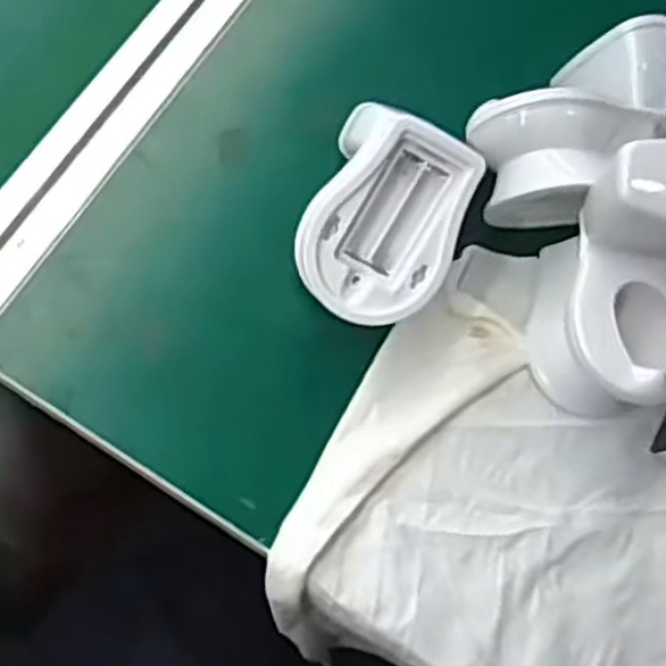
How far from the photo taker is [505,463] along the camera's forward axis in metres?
0.402

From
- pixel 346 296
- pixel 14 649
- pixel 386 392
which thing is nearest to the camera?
pixel 346 296

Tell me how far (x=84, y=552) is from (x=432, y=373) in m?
0.252

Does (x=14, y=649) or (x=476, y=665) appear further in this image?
(x=14, y=649)

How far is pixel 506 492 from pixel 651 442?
0.075 metres

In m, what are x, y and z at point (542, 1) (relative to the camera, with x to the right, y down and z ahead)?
(0.180, -0.293, 0.732)

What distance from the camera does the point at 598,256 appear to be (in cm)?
38.5

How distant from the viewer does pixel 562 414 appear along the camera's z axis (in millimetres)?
412

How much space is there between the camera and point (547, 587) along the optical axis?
0.388m

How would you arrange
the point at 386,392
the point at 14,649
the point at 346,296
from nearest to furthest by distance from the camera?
the point at 346,296
the point at 386,392
the point at 14,649

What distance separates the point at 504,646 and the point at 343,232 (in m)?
0.196

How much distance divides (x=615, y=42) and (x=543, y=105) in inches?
1.99

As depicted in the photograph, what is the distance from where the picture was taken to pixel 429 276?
36.1 cm

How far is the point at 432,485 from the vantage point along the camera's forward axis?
15.44 inches

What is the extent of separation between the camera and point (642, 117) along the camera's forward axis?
0.419 m

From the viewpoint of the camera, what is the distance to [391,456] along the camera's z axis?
387 mm

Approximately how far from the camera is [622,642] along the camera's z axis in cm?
38.8

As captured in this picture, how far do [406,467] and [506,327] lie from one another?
9.1cm

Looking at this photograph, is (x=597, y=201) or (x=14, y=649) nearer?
(x=597, y=201)

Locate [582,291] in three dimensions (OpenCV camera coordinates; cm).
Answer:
(11.0, -2.0, 38.3)

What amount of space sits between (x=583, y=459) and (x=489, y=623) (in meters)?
0.091

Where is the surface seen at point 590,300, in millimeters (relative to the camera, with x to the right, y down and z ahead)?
(113, -16, 383)
